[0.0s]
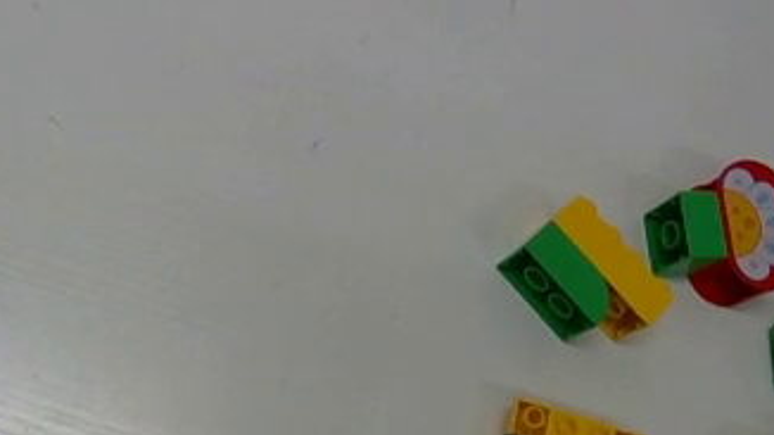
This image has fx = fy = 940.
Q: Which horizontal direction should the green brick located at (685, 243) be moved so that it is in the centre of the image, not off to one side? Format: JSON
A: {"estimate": "left"}
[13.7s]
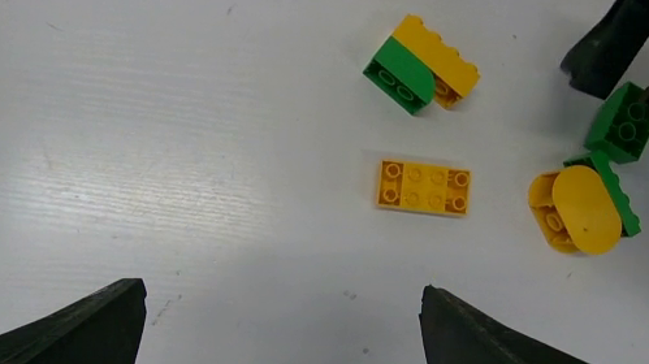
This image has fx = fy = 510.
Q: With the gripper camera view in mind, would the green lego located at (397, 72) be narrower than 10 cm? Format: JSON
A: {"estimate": true}
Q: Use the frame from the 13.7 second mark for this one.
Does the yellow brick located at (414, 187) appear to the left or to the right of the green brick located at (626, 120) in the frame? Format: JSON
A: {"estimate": "left"}
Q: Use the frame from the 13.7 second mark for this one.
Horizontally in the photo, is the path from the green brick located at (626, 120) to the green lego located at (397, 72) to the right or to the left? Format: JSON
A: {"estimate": "left"}
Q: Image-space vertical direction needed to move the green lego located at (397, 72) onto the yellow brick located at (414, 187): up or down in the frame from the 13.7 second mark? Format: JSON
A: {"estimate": "down"}
